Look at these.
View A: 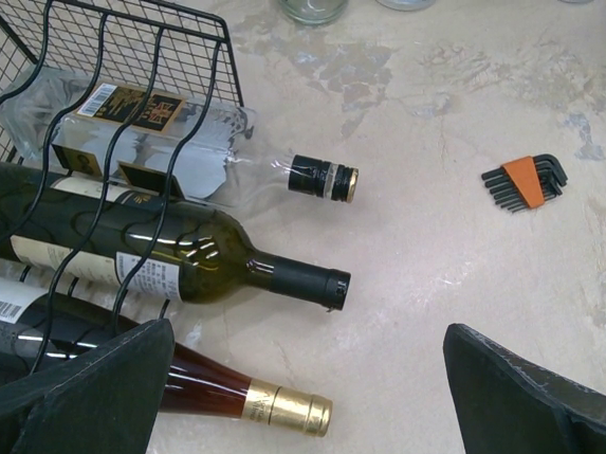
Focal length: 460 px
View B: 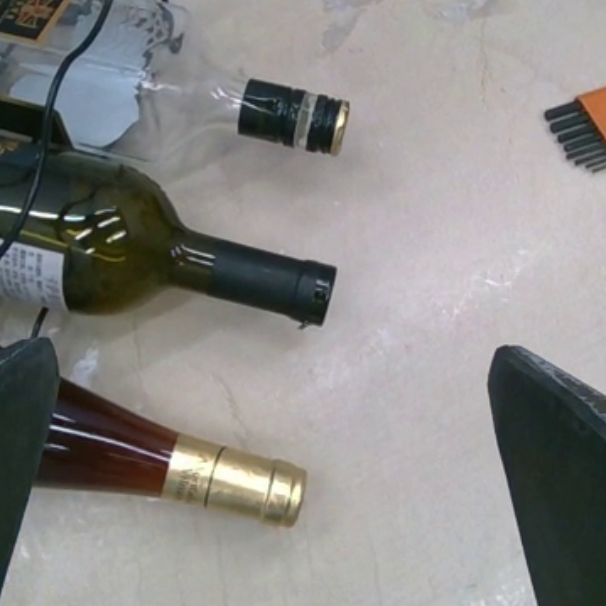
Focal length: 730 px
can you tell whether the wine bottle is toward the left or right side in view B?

left

